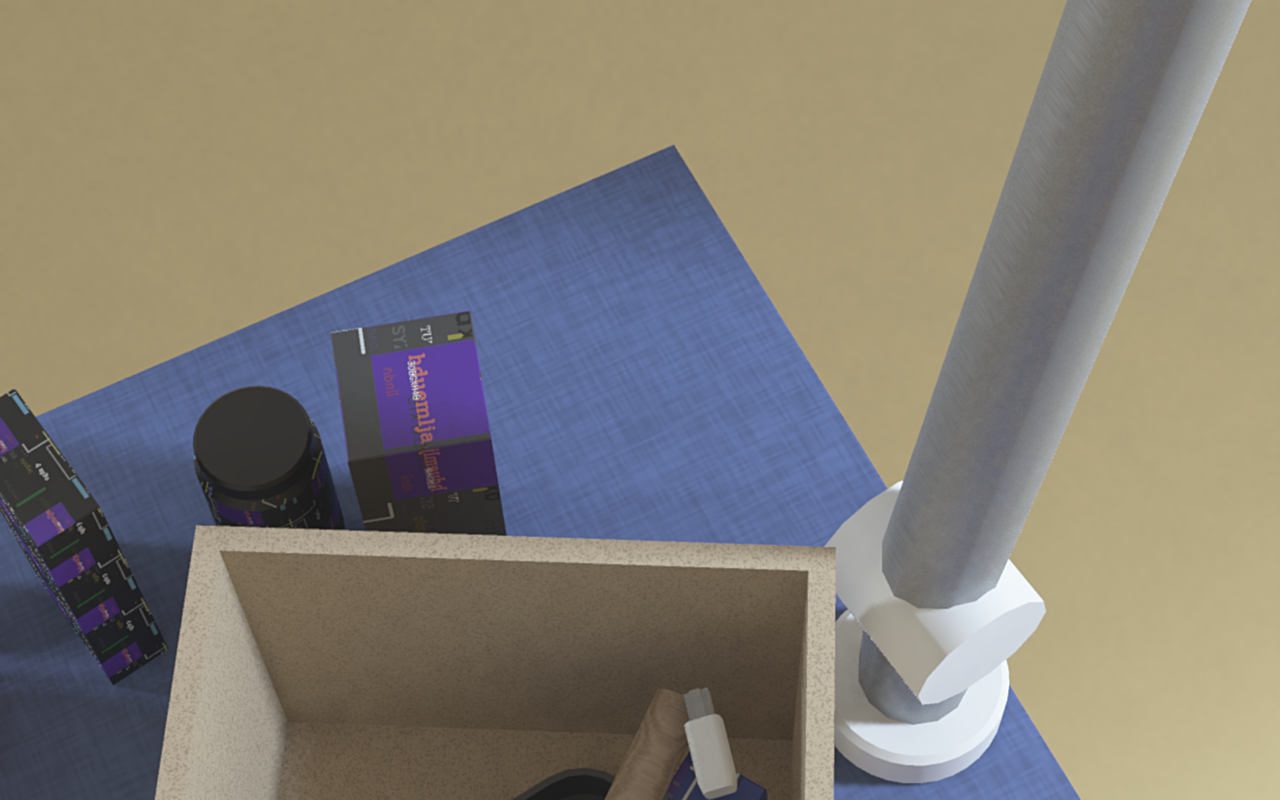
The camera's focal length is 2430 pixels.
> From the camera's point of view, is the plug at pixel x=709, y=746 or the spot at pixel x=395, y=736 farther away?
The spot at pixel x=395, y=736
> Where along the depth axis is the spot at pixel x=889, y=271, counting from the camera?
2.46 m
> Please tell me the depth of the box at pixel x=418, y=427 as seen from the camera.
1.19 m
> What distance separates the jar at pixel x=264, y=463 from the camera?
1.27 m
